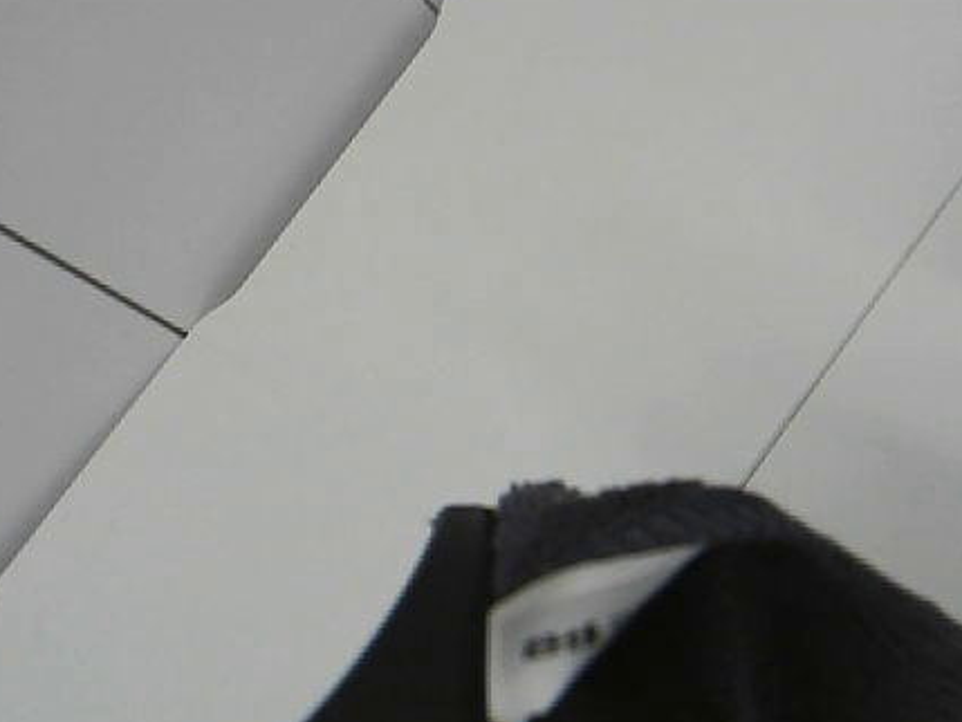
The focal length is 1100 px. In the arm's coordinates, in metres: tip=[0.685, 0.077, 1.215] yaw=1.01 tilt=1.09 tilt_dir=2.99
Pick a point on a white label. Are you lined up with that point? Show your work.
White label: pixel (557, 624)
Spot straight below the gripper: below the image
Error right in the image ≈ 0.020 m
Error up in the image ≈ -0.012 m (as if seen from straight overhead; perspective puts the point's pixel above the landing spot)
Image right, in the arm's axes = (cos(yaw), sin(yaw)) = (cos(1.01), sin(1.01)) = (0.532, 0.847)
Image up, in the arm's axes = (-sin(yaw), cos(yaw)) = (-0.847, 0.532)
Move = error right × image right + error up × image up = 0.020 × (0.532, 0.847) + (-0.012) × (-0.847, 0.532) = (0.021, 0.011) m
New position = tip + move = (0.685, 0.077) + (0.021, 0.011) = (0.706, 0.088) m
Length of the move = √(0.021² + 0.011²) = 0.024 m
Lined up (within 0.02 m)? 0.024 ≥ 0.02, so no
